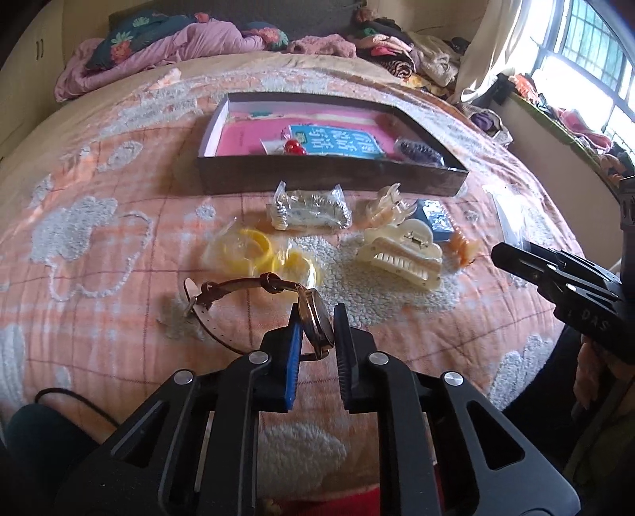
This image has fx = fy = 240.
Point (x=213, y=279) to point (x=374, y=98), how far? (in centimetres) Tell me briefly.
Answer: Point (x=213, y=279) and point (x=374, y=98) are 58.7 cm apart.
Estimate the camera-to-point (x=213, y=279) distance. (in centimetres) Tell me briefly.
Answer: The z-distance from the camera to point (x=213, y=279) is 16.0 cm.
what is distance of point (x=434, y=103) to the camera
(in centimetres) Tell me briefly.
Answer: From the viewpoint of this photo, point (x=434, y=103) is 61.9 cm away.
